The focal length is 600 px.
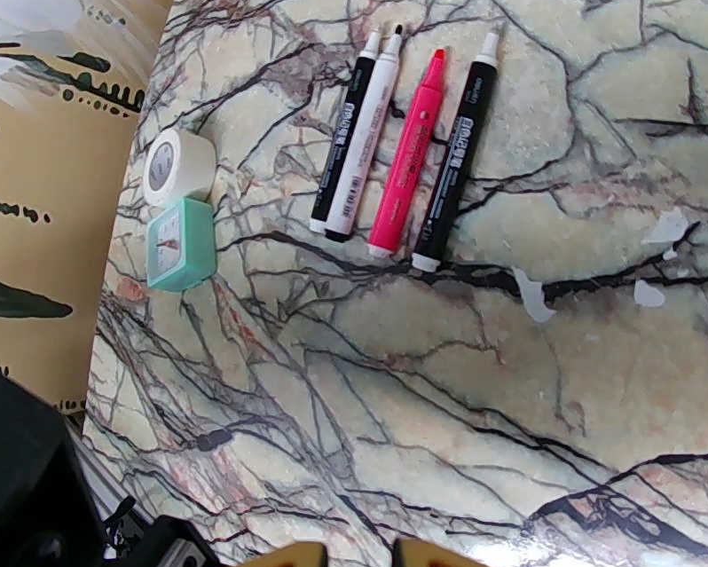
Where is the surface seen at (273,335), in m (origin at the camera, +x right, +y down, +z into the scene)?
(-0.054, 0.035, 0.399)

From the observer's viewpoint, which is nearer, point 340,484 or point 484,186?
point 484,186

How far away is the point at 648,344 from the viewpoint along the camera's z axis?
23.1cm

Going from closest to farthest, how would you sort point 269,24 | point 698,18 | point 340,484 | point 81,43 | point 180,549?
point 180,549 < point 698,18 < point 340,484 < point 269,24 < point 81,43

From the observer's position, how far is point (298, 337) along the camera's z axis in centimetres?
38.2

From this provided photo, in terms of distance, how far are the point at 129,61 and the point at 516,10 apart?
1.747ft

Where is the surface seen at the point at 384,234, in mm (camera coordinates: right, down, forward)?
(16, -26, 324)

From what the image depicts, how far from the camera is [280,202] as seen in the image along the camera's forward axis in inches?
16.12

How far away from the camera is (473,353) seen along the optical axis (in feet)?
0.958

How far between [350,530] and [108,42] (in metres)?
0.604

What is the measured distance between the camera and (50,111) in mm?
603

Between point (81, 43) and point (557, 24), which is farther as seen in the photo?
point (81, 43)

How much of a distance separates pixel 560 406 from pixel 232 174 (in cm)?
31.0

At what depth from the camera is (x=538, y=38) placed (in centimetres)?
28.2

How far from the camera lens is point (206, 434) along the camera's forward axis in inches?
17.38

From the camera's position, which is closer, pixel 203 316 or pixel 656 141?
pixel 656 141

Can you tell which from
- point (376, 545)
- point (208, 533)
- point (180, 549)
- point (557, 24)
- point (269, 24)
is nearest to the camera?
point (180, 549)

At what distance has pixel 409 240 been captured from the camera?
328mm

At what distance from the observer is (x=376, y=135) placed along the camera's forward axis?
0.346m

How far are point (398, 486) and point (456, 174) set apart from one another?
6.65 inches

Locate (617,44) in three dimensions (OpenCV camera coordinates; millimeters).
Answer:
(128, -112, 250)

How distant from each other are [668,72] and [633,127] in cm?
3.2

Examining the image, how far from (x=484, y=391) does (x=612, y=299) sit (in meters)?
0.078
